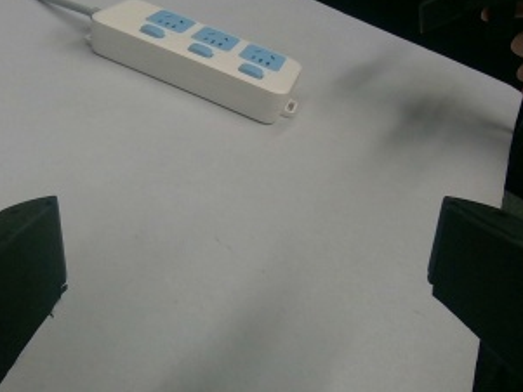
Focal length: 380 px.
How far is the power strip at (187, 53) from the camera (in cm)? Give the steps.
Actual span ≈ 16.6 cm
Edge pixels: (93, 14), (289, 95)
Span in pixels = √((289 - 93)² + (95 - 14)²) = 212 px
Distance from the camera = focal length × actual span / span in pixels = 380 × 16.6 / 212 = 29.8 cm
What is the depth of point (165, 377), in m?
0.149
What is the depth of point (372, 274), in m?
0.209
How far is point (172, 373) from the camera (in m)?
0.151
